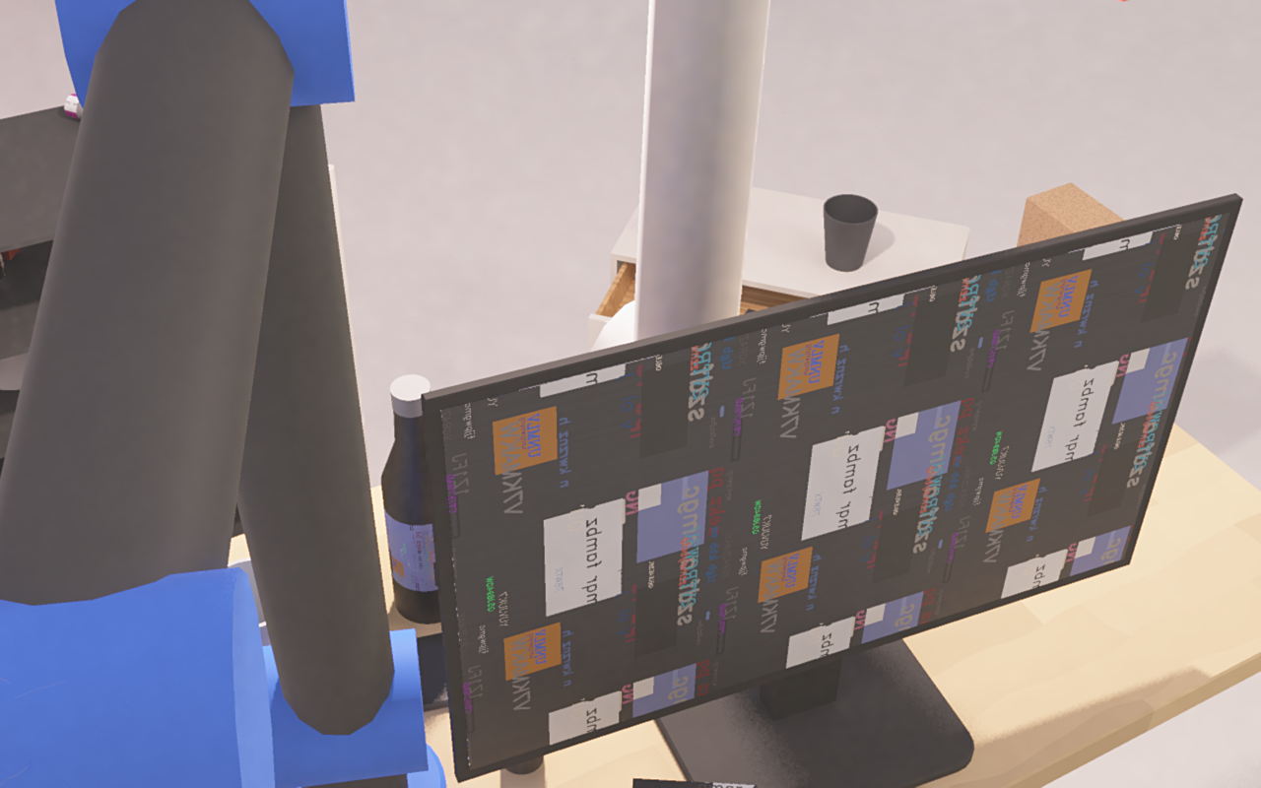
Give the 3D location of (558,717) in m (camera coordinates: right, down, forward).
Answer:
(-0.051, 0.226, 1.118)

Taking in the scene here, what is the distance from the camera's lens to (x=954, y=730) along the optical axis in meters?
1.242

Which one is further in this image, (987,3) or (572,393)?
(987,3)

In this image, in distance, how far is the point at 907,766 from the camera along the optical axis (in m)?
1.215

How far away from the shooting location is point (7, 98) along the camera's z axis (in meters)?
3.807

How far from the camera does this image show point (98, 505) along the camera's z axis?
1.601 feet

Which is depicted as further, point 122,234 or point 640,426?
point 640,426

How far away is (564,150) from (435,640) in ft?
8.148

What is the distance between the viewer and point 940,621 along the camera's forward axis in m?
1.234

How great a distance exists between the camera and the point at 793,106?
3837 millimetres

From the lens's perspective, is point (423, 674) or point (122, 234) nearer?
point (122, 234)

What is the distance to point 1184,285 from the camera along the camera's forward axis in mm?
1099

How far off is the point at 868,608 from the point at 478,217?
7.832 ft

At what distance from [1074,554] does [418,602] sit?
526 millimetres

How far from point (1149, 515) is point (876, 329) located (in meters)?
0.559

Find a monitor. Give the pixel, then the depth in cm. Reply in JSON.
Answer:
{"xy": [806, 504], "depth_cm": 108.3}

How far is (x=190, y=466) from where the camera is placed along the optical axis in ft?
1.675

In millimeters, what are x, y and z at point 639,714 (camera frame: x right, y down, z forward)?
(7, 231, 1154)
